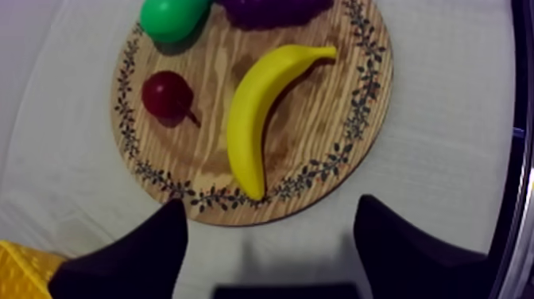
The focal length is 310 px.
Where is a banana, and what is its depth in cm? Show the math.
Position in the image: (286, 62)
Endpoints: (233, 175), (300, 46)
Size in the image = sqrt((300 - 233)**2 + (175 - 46)**2) = 145 px
Real size ~ 13.7 cm
Depth = focal length * real size / size in the image = 310 * 13.7 / 145 = 29.3 cm
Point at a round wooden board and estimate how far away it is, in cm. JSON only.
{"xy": [329, 113], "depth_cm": 28.4}
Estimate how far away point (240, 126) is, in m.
0.27
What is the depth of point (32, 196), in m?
0.40
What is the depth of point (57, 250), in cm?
36.8
